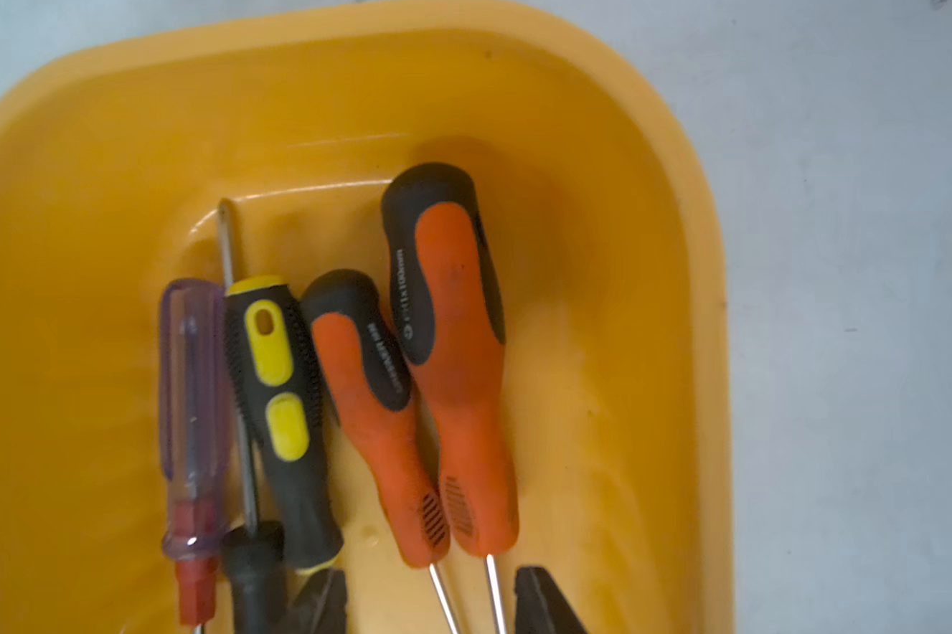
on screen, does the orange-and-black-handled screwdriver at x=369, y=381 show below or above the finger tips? above
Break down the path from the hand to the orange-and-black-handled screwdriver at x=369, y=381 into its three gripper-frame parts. left: 1.7 cm, up: 1.5 cm and forward: 4.8 cm
